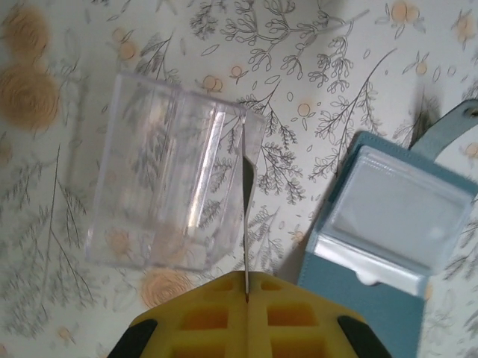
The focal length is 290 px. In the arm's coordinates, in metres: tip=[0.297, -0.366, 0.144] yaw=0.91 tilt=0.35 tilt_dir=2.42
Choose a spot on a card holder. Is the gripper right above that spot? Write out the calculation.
Card holder: at (388, 239)
Where the gripper would land: (241, 208)
Gap right in the picture ≈ 0.108 m
Gap up in the picture ≈ -0.024 m
Picture right, in the arm's axes = (cos(yaw), sin(yaw)) = (cos(0.91), sin(0.91)) = (0.614, 0.790)
Picture up, in the arm's axes = (-sin(yaw), cos(yaw)) = (-0.790, 0.614)
Move = gap right * picture right + gap up * picture up = 0.108 * (0.614, 0.790) + (-0.024) * (-0.790, 0.614) = (0.085, 0.071) m
Target = tip + move = (0.297, -0.366) + (0.085, 0.071) = (0.382, -0.295) m
Distance to move = sqrt(0.085^2 + 0.071^2) = 0.111 m
Lined up (within 0.02 m)? 0.111 >= 0.02, so no
